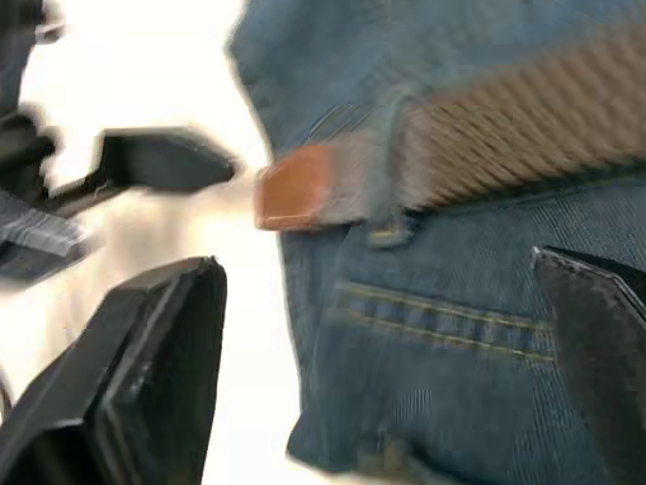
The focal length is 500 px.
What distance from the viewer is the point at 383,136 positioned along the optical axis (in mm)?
166

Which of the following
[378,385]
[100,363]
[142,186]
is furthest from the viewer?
[142,186]

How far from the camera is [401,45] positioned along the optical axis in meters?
0.18

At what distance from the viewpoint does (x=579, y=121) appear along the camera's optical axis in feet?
0.39

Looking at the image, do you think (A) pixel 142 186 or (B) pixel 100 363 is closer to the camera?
(B) pixel 100 363

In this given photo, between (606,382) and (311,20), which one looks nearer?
(606,382)

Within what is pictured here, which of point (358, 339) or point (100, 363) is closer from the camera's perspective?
point (100, 363)

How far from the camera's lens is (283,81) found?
0.798 feet

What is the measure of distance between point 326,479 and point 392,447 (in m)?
0.04

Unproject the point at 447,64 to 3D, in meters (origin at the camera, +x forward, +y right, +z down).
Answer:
(0.162, 0.041, -0.059)

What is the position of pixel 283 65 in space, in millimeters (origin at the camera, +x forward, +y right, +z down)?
(244, -19, -87)

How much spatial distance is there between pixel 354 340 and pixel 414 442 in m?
0.04

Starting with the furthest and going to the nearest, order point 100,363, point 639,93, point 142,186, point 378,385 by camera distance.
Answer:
point 142,186 → point 378,385 → point 639,93 → point 100,363

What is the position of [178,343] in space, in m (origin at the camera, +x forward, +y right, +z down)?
(0.071, -0.020, 0.014)

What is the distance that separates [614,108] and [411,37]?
0.281 ft

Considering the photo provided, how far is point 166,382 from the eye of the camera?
0.07 m

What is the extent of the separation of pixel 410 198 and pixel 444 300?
33 mm

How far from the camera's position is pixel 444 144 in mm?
148

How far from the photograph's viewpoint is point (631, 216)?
113 millimetres

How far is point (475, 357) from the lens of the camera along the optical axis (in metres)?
0.14

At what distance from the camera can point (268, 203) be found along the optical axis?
0.21 meters

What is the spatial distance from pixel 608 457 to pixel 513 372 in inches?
2.31

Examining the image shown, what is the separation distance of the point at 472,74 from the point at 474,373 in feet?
0.30
